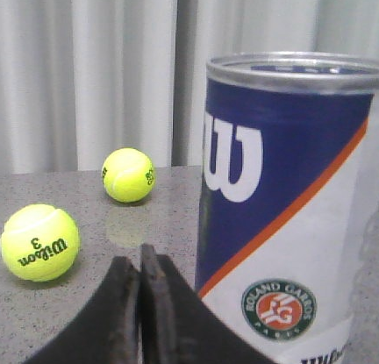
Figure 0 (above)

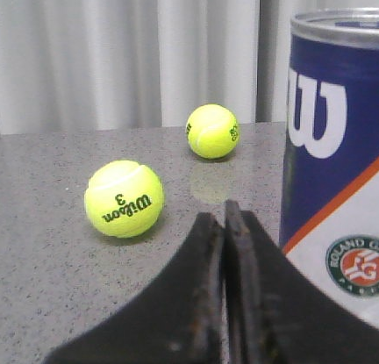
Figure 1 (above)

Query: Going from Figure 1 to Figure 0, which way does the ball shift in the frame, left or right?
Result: left
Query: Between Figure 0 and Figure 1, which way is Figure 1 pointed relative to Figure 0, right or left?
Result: left
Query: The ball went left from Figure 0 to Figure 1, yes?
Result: no
